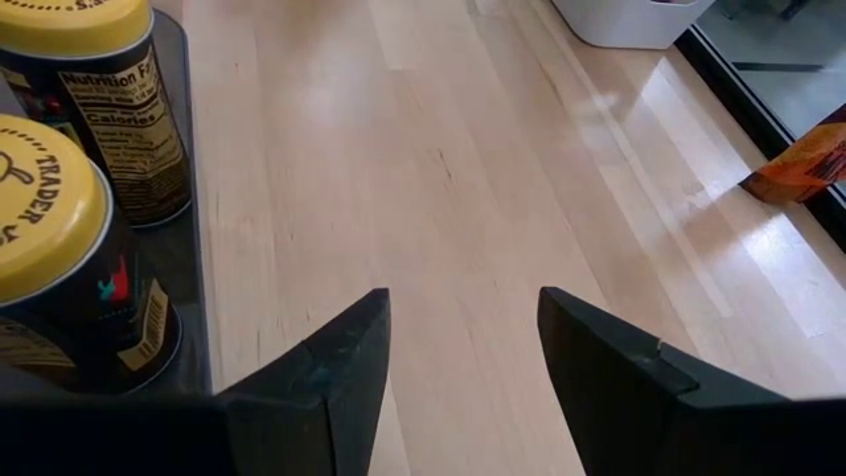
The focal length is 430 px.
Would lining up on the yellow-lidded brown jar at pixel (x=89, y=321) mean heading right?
no
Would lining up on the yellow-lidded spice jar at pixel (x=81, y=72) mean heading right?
no
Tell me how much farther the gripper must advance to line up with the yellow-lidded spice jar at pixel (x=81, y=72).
5.4cm
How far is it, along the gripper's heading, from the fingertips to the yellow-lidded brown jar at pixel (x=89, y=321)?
0.6cm
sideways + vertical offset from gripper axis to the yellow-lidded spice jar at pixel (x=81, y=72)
left 12.3cm, up 5.7cm
